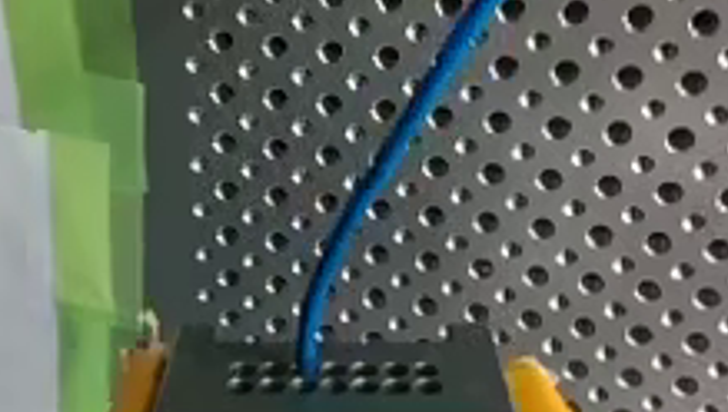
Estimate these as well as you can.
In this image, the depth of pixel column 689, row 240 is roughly 0.357m.
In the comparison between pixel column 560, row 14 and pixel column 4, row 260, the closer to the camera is pixel column 560, row 14.
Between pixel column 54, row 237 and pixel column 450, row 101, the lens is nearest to pixel column 450, row 101.
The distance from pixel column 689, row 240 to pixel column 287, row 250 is 0.148m.
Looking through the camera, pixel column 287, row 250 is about 0.391m away.
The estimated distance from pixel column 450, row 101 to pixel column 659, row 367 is 0.132m.
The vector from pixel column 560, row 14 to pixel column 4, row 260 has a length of 0.252m.
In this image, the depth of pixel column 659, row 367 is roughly 0.384m.
